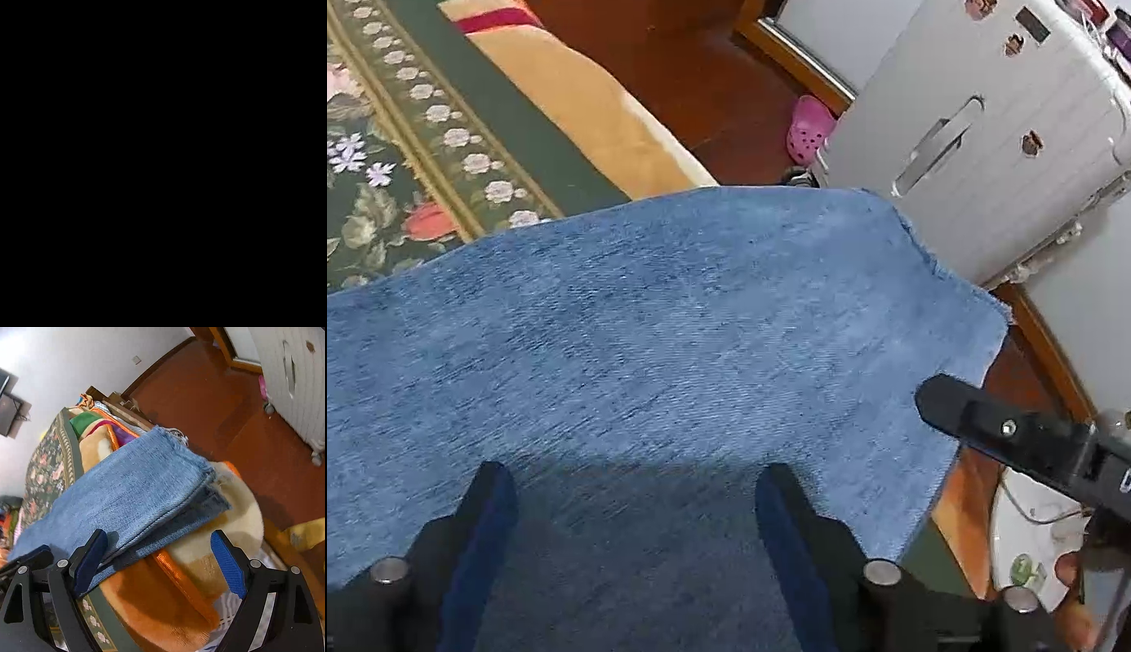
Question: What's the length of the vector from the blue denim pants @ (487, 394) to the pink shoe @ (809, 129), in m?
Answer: 1.064

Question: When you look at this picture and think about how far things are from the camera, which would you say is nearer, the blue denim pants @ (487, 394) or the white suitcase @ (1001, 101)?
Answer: blue denim pants

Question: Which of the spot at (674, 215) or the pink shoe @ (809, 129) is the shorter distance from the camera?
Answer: spot at (674, 215)

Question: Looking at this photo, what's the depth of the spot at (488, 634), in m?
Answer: 0.086

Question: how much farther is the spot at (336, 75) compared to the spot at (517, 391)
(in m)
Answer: 0.049

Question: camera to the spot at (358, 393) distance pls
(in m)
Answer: 0.093

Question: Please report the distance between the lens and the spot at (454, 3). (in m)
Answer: 0.220

